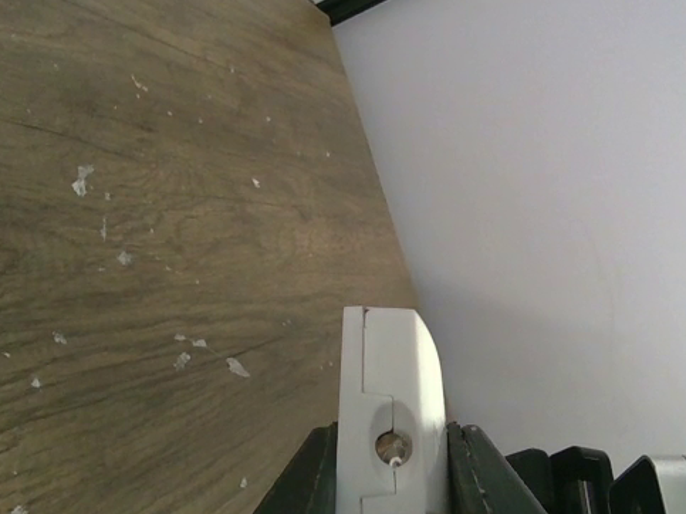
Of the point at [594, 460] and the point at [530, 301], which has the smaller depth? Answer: The point at [594, 460].
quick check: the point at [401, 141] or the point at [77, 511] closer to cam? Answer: The point at [77, 511].
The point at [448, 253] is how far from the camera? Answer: 76.9 cm.
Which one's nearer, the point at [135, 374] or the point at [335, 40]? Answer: The point at [135, 374].
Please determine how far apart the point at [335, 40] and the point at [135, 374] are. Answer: 67.0 cm.
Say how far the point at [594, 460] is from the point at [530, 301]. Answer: 55.8 cm.
